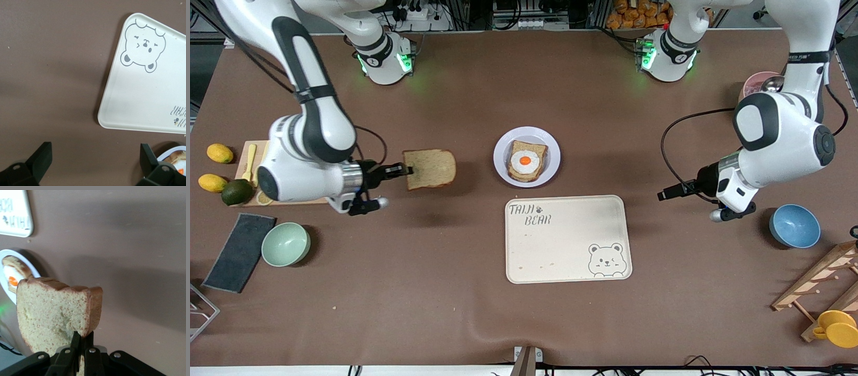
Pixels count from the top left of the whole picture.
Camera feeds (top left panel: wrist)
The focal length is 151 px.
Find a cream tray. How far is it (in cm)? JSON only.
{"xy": [163, 97], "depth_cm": 41.3}
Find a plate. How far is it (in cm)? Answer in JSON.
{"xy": [174, 149], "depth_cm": 45.4}
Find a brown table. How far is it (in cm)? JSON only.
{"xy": [38, 77], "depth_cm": 28.7}
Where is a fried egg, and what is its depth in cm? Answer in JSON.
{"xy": [180, 161], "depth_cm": 45.4}
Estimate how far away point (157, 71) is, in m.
0.379
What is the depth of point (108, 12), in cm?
29.7
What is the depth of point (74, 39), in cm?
28.9
